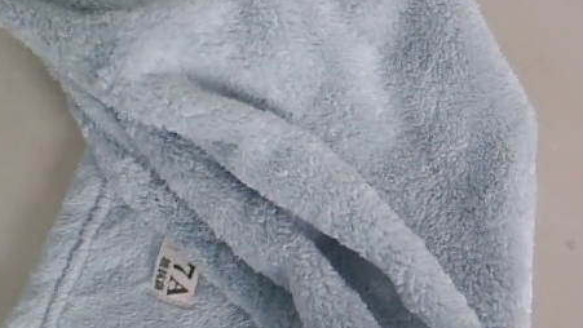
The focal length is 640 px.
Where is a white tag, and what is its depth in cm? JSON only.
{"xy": [175, 278], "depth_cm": 27.6}
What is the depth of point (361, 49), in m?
0.289
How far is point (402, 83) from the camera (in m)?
0.282
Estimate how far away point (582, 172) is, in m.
0.272
